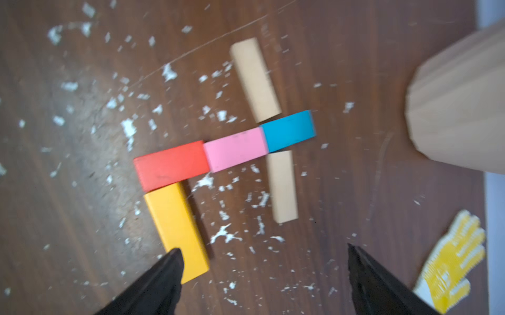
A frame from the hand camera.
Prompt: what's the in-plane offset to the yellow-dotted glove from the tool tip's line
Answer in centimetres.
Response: Right: 31.3 centimeters, down: 23.2 centimeters.

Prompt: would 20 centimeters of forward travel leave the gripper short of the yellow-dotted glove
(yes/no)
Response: No.

